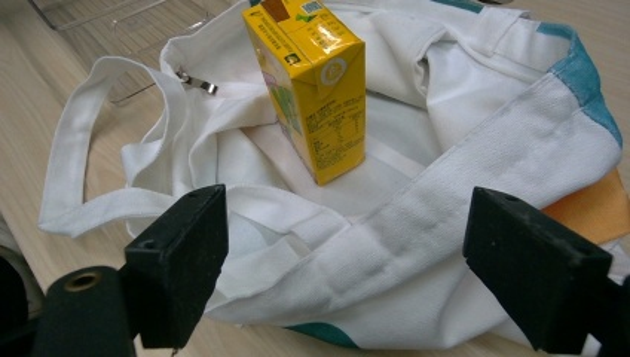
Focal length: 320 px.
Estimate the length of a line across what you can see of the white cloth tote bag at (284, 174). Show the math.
Real size ≈ 34.5 cm
Edges: (48, 174), (605, 174)
Apparent size = 605 - 48 = 557 px
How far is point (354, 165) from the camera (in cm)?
23.4
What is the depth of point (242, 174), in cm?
22.7
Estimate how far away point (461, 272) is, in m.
0.149
